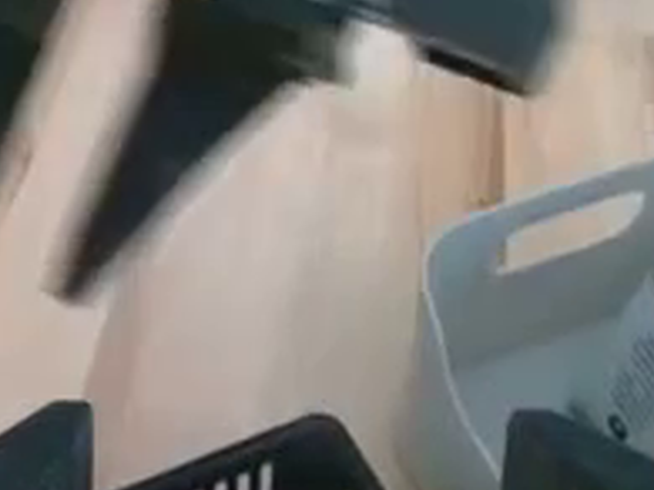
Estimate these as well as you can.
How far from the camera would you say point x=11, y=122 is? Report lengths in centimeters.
24.4
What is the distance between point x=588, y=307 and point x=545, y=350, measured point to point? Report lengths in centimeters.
2.1
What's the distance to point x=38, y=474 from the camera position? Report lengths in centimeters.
8.4
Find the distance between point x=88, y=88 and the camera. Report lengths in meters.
0.443
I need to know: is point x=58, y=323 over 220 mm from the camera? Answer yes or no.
Yes.
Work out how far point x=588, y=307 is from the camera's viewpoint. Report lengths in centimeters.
37.9
